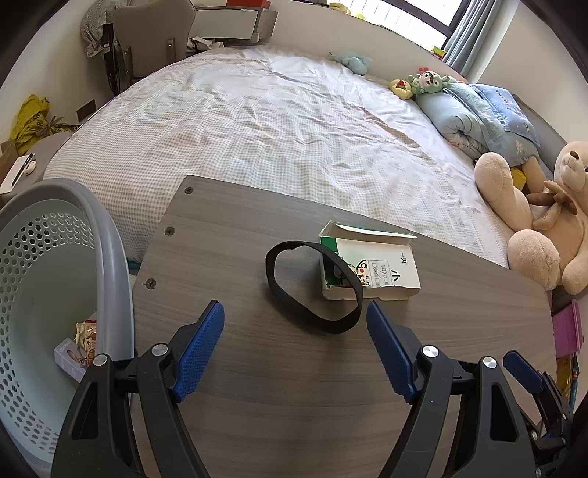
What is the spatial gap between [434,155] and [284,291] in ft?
2.527

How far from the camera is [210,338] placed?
9.4 centimetres

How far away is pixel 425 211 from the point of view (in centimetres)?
41.0

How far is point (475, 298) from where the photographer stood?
19.6cm

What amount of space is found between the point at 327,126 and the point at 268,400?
0.540m

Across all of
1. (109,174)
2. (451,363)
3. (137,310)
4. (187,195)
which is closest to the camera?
(451,363)

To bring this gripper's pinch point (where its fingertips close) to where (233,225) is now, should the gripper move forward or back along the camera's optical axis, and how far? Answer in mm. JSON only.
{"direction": "forward", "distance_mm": 35}

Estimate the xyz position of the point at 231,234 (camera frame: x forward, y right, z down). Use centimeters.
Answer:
(16.1, -4.7, -1.3)

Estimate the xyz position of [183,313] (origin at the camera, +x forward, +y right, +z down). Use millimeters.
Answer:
(125, -70, 39)

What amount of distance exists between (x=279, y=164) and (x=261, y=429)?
0.365m

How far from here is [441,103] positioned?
809mm

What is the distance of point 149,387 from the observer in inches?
2.01

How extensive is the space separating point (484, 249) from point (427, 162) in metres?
0.303

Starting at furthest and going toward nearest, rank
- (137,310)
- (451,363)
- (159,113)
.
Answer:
1. (159,113)
2. (137,310)
3. (451,363)

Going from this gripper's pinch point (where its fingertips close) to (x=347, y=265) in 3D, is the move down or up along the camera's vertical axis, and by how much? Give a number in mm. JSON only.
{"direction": "up", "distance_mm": 26}

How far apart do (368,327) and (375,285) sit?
0.035 m

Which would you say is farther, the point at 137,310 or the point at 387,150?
the point at 387,150

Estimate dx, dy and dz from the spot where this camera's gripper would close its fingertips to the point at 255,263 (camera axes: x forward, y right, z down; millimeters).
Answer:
(24, -27, -27)

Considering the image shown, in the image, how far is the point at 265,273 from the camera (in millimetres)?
153

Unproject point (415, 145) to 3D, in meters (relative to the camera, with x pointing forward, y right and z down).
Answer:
(0.584, 0.377, -0.333)

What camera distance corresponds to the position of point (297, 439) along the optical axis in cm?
10.2

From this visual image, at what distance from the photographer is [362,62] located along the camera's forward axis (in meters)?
0.954

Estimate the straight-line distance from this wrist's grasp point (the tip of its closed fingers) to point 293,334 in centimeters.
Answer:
1.9

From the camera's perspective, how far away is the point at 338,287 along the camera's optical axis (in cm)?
13.8

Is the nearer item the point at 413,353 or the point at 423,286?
the point at 413,353

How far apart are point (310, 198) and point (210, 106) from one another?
34.7 cm

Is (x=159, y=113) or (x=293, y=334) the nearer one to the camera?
(x=293, y=334)
